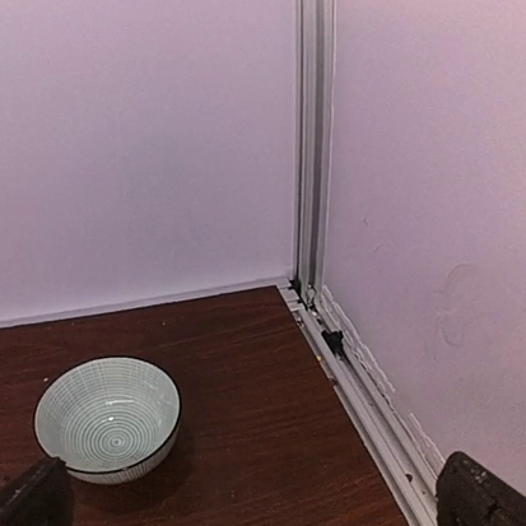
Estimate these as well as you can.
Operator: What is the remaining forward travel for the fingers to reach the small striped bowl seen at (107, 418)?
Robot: 6.9 in
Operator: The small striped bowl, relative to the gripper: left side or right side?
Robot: Left
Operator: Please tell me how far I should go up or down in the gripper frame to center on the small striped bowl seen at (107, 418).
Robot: 6.2 in down
